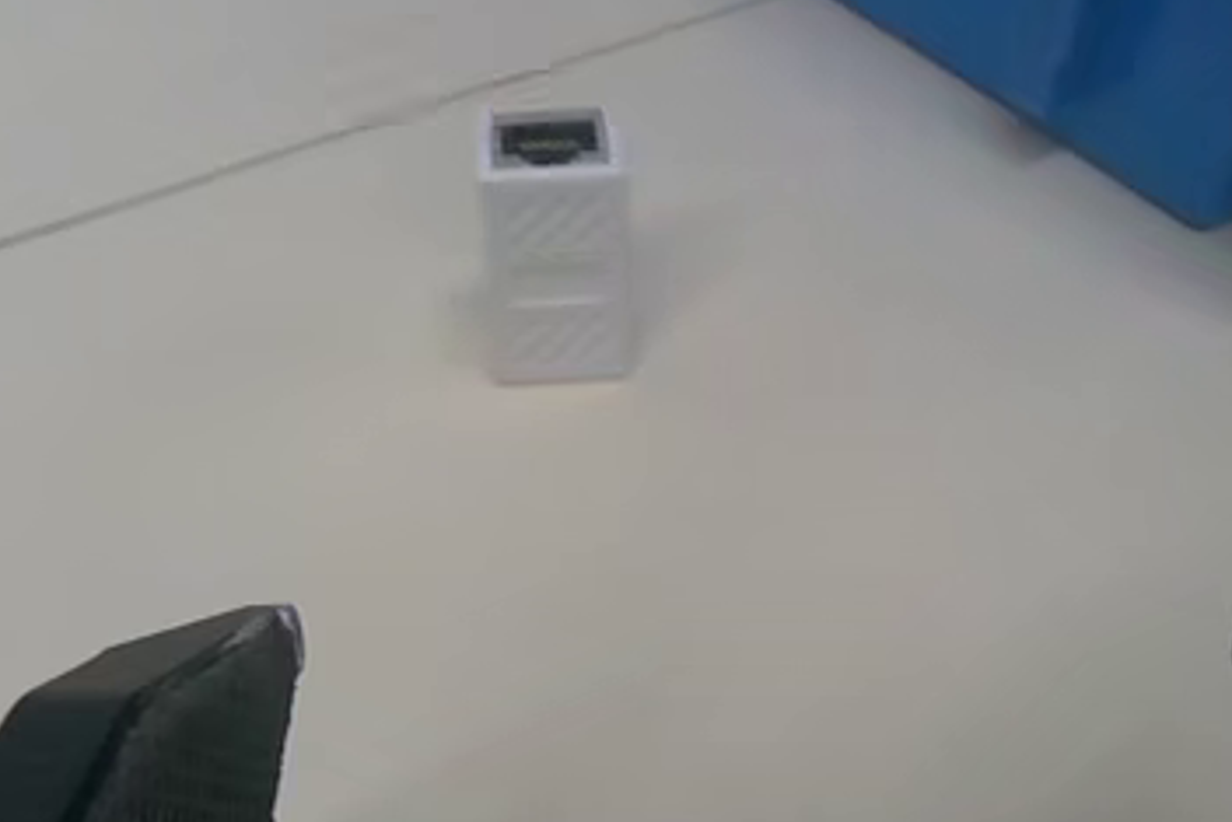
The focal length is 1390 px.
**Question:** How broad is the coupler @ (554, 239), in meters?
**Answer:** 0.019 m wide.

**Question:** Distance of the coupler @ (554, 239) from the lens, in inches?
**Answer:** Estimated at 6.9 in.

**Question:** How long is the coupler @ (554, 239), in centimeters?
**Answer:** Around 3.7 cm, longest side.

